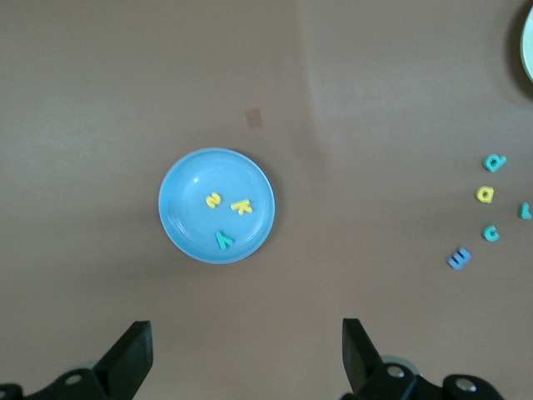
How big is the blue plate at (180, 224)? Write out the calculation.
Physical span ≈ 19.9 cm
Edges: (158, 205), (275, 205)
Apparent span = 275 - 158 = 117 px
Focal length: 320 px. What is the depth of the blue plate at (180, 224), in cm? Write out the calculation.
Depth = focal length × physical span / apparent span = 320 × 19.9 / 117 = 54.4 cm
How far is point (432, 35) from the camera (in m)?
0.52
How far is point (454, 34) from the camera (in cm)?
51.6
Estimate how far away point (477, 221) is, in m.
0.57
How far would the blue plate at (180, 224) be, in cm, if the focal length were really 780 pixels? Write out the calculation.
Depth = focal length × physical span / apparent span = 780 × 19.9 / 117 = 132.7 cm
